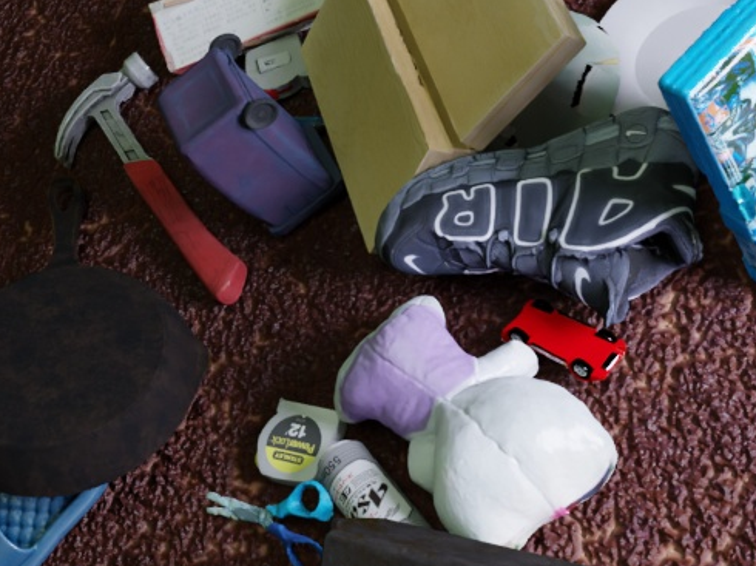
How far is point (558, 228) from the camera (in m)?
0.996
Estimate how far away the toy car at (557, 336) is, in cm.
104.2
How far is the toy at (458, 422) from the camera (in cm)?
101.1
